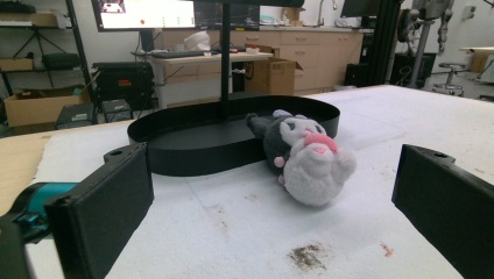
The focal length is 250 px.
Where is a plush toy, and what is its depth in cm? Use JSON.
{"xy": [315, 165], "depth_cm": 18.6}
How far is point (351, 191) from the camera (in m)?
0.23
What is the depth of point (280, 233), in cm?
18.4
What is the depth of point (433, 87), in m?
3.30
